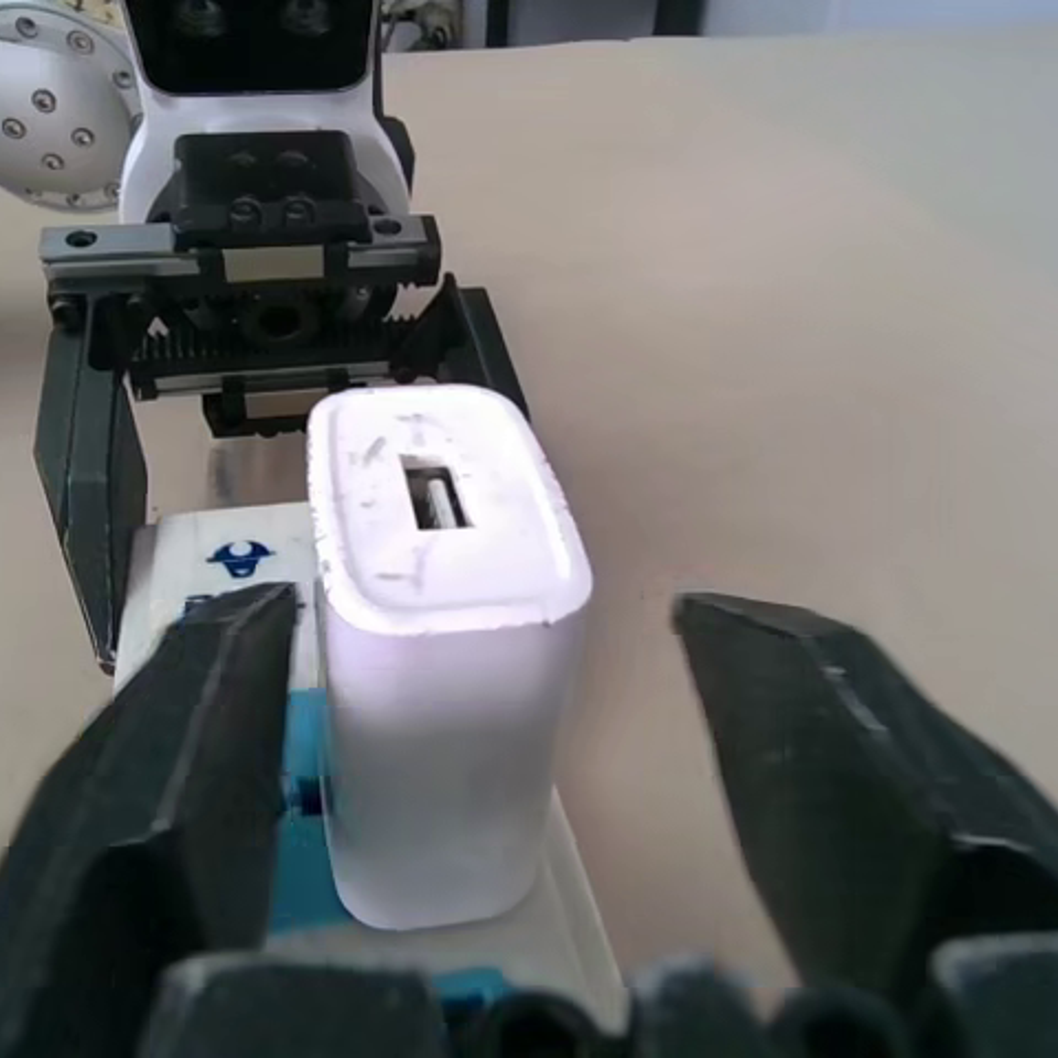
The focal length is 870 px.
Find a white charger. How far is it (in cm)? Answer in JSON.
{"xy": [455, 563], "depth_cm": 9.1}
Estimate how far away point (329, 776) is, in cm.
10.3
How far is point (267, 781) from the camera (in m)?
0.085
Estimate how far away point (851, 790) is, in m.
0.069
